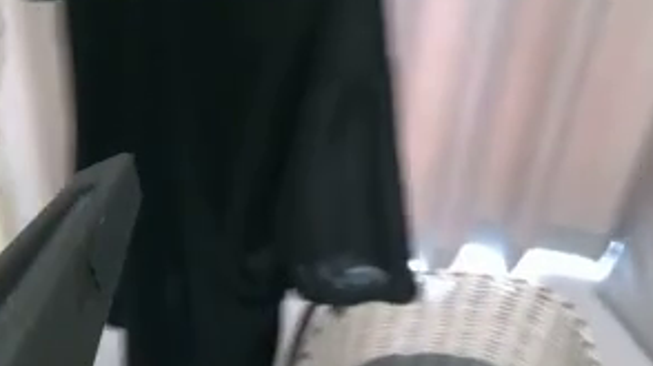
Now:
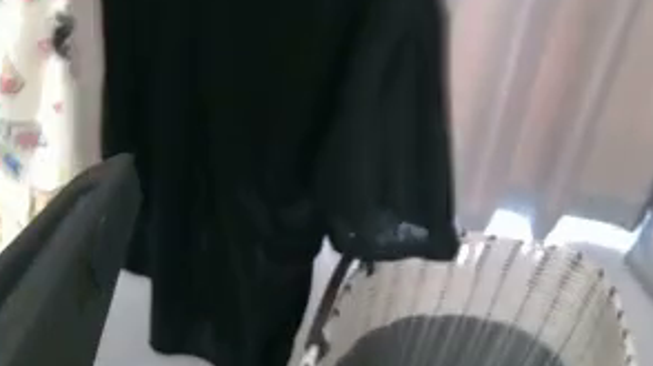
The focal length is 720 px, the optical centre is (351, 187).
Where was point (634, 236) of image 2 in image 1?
[604, 266]
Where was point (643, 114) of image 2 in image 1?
[604, 146]
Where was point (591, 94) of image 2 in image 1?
[554, 128]
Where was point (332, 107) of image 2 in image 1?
[289, 153]
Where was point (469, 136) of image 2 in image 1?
[436, 174]
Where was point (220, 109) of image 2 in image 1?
[182, 159]
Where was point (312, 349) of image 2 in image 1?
out of view
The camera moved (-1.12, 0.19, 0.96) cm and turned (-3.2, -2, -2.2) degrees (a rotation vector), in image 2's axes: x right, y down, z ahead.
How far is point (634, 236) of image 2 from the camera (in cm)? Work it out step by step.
In image 1: (604, 266)
Lens distortion: small
With the camera's turn undone = (604, 266) rotated by (3.2, 2, 2.2) degrees = (629, 236)
Disparity in x = 629 − 634 = -5 px, too small to triangulate
Estimated depth ≈ 171.7 cm
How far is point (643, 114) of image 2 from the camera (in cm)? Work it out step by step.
In image 1: (604, 146)
Lens distortion: small
With the camera's turn undone = (604, 146) rotated by (3.2, 2, 2.2) degrees = (636, 115)
Disparity in x = 636 − 643 = -7 px, too small to triangulate
Estimated depth ≈ 157.5 cm
